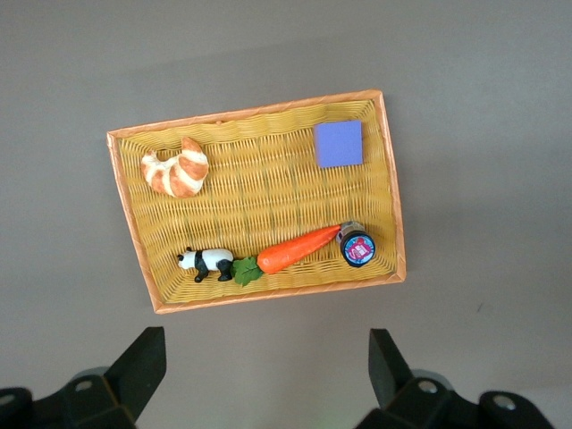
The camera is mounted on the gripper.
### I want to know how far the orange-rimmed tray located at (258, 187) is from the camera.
0.560 meters

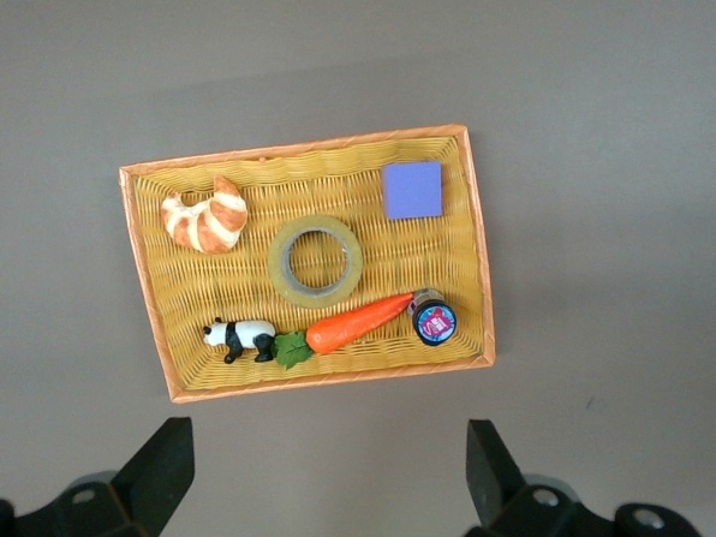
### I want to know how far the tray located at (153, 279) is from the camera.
0.549 meters

